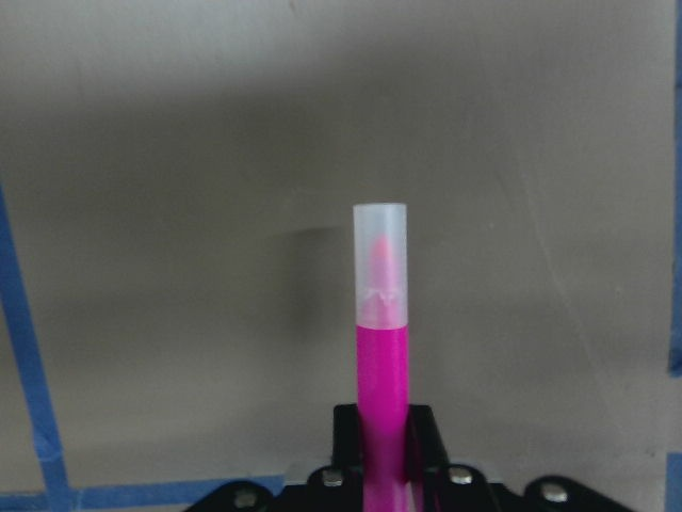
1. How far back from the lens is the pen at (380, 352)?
I'd estimate 14.2 cm.
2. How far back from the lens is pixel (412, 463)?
I'd estimate 12.7 cm.
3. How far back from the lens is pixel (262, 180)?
I'd estimate 17.1 cm.
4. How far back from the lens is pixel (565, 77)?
I'd estimate 16.2 cm.
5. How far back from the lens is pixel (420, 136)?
I'd estimate 16.7 cm.
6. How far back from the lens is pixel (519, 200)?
I'd estimate 17.0 cm.
